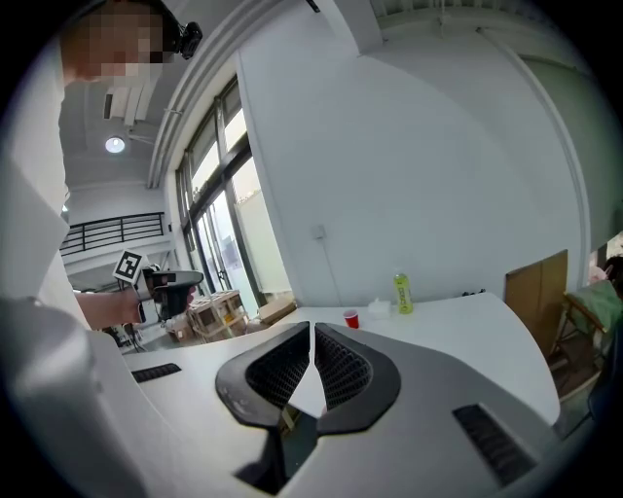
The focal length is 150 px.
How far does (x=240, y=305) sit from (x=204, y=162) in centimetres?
279.4

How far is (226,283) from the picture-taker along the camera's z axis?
2203 mm

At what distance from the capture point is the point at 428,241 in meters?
0.645

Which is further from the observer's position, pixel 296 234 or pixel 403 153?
pixel 296 234

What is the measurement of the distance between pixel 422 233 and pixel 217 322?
1.887 meters

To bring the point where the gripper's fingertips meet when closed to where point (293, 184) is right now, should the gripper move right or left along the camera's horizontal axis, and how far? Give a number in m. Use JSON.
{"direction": "left", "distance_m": 0.132}

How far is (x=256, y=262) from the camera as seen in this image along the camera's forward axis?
5.832ft

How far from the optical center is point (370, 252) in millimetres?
808

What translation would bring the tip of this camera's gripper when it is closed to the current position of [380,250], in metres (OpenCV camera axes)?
(0.378, -0.048, 0.674)

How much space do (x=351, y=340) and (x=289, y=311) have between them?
1052mm

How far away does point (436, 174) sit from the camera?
56.9 centimetres

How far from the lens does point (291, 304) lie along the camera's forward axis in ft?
3.448

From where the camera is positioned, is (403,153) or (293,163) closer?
(403,153)

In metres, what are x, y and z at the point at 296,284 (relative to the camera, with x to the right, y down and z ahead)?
(-0.128, 0.264, 1.093)

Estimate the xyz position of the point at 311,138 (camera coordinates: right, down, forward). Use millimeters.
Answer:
(-16, -746, 854)

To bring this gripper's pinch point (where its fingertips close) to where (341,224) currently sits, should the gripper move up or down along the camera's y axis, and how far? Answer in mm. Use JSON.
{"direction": "up", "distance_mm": 205}

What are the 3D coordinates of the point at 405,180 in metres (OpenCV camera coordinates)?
(0.477, -0.360, 0.653)

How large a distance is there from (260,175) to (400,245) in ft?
3.723

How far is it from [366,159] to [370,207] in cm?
28.0

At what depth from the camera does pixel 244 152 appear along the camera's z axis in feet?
4.997

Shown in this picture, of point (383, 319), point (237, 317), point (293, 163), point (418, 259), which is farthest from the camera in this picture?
point (237, 317)

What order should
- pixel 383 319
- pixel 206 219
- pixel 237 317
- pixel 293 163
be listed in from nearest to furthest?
pixel 383 319 → pixel 293 163 → pixel 237 317 → pixel 206 219

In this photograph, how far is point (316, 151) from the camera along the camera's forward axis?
33.58 inches

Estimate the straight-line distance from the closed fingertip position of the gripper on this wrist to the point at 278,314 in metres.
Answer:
0.995

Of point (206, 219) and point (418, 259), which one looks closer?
point (418, 259)

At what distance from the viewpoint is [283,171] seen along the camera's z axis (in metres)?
1.000

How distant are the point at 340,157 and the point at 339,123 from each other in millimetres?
239
